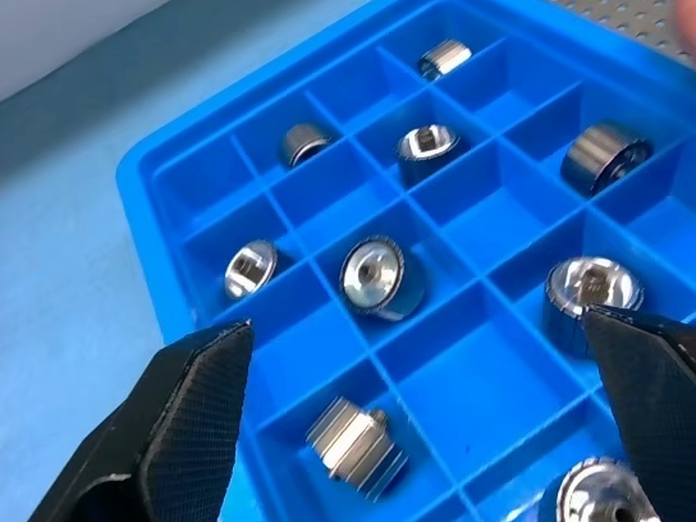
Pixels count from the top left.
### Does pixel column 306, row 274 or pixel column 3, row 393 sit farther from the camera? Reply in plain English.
Of pixel column 306, row 274 and pixel column 3, row 393, the one sitting further away is pixel column 3, row 393.

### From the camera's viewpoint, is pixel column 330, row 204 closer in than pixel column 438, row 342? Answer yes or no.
no

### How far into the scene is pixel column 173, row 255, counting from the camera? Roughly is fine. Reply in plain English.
From where the picture was taken, pixel column 173, row 255 is about 23 cm away.

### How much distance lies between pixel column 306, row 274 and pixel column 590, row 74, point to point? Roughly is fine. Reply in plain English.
A string stretched from pixel column 306, row 274 to pixel column 590, row 74 would measure 16 cm.

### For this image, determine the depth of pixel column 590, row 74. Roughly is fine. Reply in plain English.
The distance from the camera to pixel column 590, row 74 is 23 cm.

